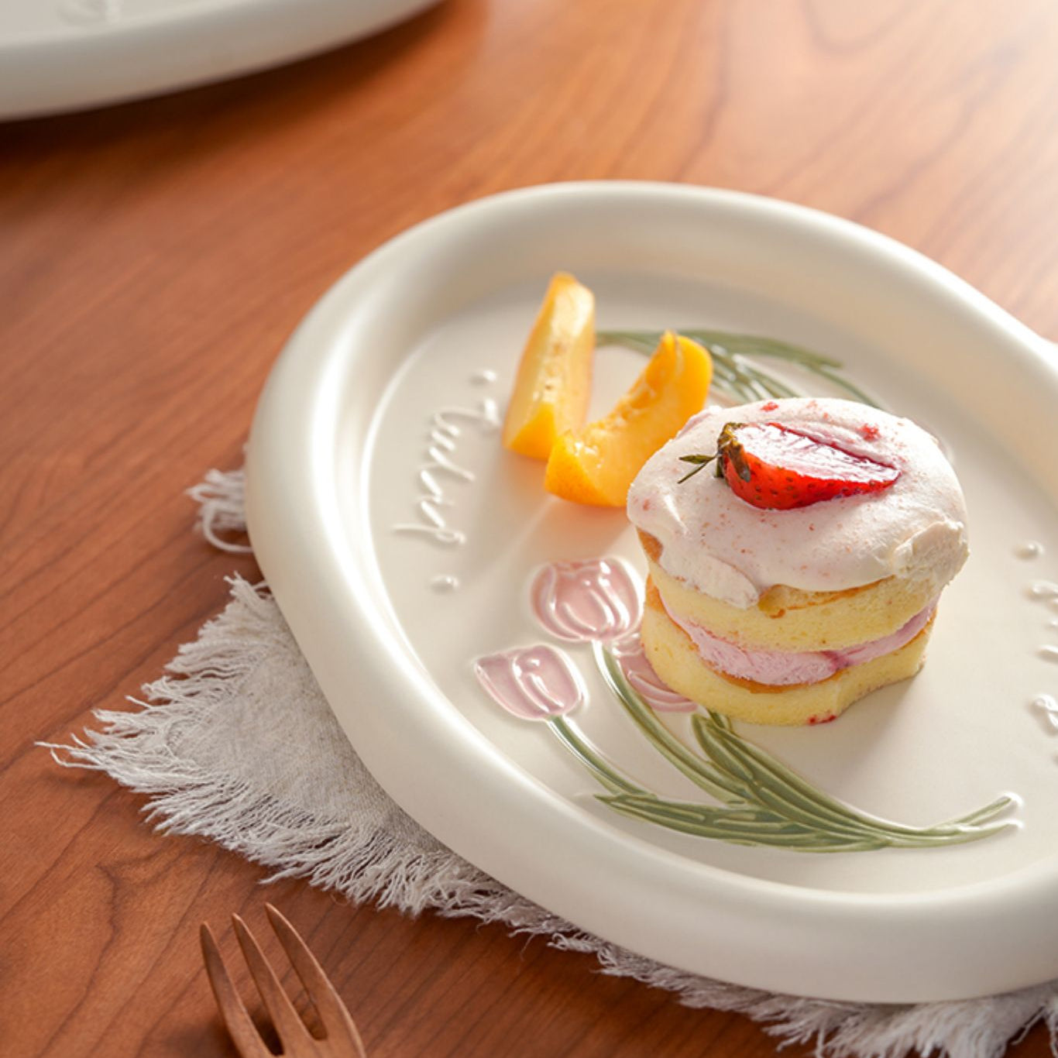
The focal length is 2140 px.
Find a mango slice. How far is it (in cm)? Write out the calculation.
Pixel: (552, 372)
Endpoints: (531, 454), (575, 280)
Size in pixels = √((575 − 531)² + (454 − 280)²) = 179 px
Actual size ≈ 4.2 cm
Distance from the camera = focal length × actual size / size in pixels = 2140 × 4.2 / 179 = 50.2 cm
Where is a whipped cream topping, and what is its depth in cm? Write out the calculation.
Pixel: (812, 531)
Endpoints: (630, 512), (964, 506)
Size in pixels = √((964 − 630)² + (512 − 506)²) = 334 px
Actual size ≈ 6.5 cm
Distance from the camera = focal length × actual size / size in pixels = 2140 × 6.5 / 334 = 41.6 cm
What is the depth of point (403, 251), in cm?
53.3
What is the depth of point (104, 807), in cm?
42.6
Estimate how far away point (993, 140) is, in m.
0.624
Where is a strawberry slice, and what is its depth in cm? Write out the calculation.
Pixel: (788, 467)
Endpoints: (681, 456), (894, 479)
Size in pixels = √((894 − 681)² + (479 − 456)²) = 214 px
Actual size ≈ 4.2 cm
Distance from the camera = focal length × actual size / size in pixels = 2140 × 4.2 / 214 = 42.0 cm
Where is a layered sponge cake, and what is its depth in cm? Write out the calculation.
Pixel: (795, 557)
Endpoints: (662, 677), (925, 433)
Size in pixels = √((925 − 662)² + (677 − 433)²) = 359 px
Actual size ≈ 7.1 cm
Distance from the camera = focal length × actual size / size in pixels = 2140 × 7.1 / 359 = 42.3 cm
